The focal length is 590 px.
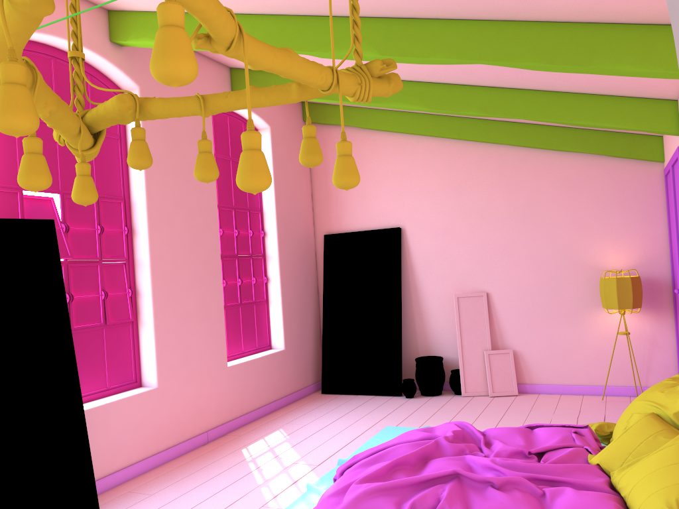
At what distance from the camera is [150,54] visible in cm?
567

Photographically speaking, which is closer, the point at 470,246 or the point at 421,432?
the point at 421,432

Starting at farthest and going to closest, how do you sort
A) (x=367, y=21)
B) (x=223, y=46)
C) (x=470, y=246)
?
(x=470, y=246), (x=367, y=21), (x=223, y=46)

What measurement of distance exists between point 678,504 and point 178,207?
478cm

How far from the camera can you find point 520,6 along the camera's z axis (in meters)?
3.49

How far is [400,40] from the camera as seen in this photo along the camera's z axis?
407cm

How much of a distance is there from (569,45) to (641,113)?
1883 mm

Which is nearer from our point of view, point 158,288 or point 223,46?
point 223,46

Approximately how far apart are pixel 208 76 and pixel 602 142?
453 centimetres

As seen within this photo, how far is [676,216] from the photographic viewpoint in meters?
5.79

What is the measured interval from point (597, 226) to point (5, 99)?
6.75 meters

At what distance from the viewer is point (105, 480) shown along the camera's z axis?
484cm

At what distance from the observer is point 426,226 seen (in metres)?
7.83

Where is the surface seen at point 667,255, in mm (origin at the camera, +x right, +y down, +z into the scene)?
(3702, -65, 6639)

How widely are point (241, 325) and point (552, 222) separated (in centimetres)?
397

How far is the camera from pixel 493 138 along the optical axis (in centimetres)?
730

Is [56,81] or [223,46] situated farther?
[56,81]

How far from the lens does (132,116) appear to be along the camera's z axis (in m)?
2.46

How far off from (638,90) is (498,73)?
1.14m

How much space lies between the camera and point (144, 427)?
5295 millimetres

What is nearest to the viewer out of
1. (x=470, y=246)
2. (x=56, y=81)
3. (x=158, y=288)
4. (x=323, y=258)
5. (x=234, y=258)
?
(x=56, y=81)

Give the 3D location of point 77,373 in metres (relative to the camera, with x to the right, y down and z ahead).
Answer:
(-1.87, 0.80, 4.20)

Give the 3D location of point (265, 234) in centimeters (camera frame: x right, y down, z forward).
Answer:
(-96, -34, 767)
